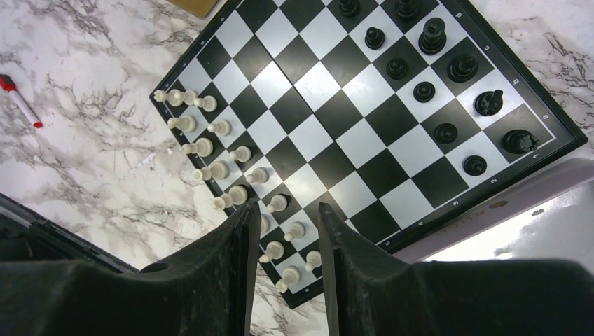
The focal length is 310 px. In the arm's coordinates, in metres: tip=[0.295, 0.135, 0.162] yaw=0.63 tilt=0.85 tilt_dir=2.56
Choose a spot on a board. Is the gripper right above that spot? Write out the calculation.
Board: pixel (330, 122)
Going straight down, the gripper lands at: (348, 179)
Offset right in the image ≈ -0.016 m
Offset up in the image ≈ 0.050 m
Image right, in the arm's axes = (cos(yaw), sin(yaw)) = (cos(0.63), sin(0.63)) = (0.808, 0.589)
Image up, in the arm's axes = (-sin(yaw), cos(yaw)) = (-0.589, 0.808)
Move = offset right * image right + offset up * image up = -0.016 * (0.808, 0.589) + 0.050 * (-0.589, 0.808) = (-0.042, 0.031) m
Target = tip + move = (0.295, 0.135) + (-0.042, 0.031) = (0.253, 0.166) m
Distance to move = sqrt((-0.042)^2 + 0.031^2) = 0.052 m
Lined up (within 0.02 m)? 0.052 >= 0.02, so no
